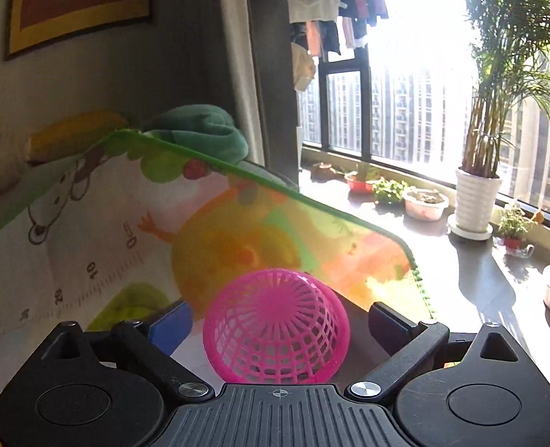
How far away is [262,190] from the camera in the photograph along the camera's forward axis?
0.451 meters

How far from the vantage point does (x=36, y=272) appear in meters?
0.447

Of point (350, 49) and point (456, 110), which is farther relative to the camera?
point (350, 49)

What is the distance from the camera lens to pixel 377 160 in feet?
8.830

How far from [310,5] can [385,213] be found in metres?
1.510

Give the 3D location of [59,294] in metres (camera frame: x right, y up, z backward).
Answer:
(-0.405, -0.128, -0.428)

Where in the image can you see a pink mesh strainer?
(276, 325)

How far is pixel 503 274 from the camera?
1.218 metres

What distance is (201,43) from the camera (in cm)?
78.2

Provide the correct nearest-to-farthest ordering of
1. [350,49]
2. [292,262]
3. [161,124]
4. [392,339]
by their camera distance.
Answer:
[392,339] < [292,262] < [161,124] < [350,49]

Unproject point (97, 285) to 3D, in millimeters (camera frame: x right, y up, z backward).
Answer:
(-303, -102, -428)

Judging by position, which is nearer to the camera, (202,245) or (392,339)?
(392,339)

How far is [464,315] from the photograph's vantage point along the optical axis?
1033 mm

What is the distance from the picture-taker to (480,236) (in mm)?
1488

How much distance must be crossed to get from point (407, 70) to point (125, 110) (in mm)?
2220

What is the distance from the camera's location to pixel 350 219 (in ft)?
1.431

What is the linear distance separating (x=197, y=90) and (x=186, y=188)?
0.640 m

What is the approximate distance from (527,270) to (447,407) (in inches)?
72.16
